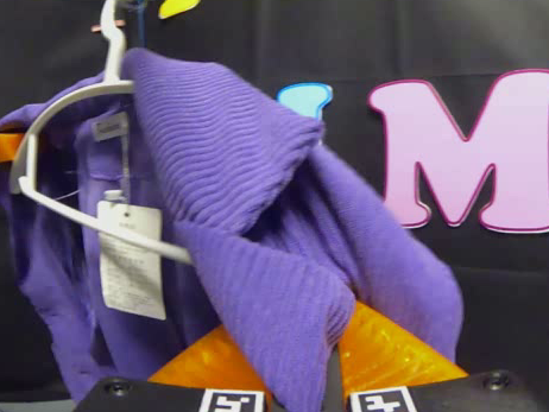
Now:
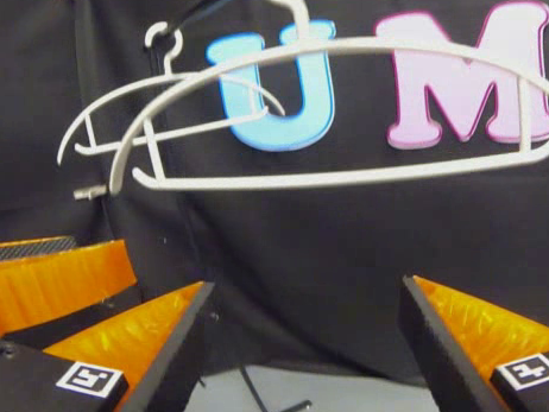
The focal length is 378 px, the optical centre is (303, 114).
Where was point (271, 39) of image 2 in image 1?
[269, 97]
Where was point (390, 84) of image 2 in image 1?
[380, 158]
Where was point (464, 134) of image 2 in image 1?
[454, 219]
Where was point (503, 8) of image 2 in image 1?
[511, 80]
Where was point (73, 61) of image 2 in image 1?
hidden
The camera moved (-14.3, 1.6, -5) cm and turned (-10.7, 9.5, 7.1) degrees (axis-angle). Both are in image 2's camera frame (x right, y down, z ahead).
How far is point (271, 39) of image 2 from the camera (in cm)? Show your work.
In image 1: (269, 97)
Lens distortion: too large to triangulate
Estimated depth ~ 79.5 cm
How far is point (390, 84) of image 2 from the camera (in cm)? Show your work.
In image 1: (380, 158)
Lens distortion: too large to triangulate
Estimated depth ~ 71.2 cm
